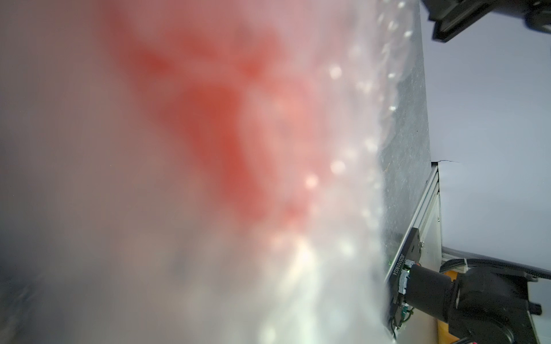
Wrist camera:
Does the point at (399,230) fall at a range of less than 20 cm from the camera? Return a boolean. False
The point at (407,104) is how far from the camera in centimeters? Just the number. 32.7
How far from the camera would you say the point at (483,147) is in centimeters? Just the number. 41.3
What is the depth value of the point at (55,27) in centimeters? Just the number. 7.1
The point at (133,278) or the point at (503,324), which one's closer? point at (133,278)
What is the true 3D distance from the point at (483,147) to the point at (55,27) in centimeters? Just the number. 62.6
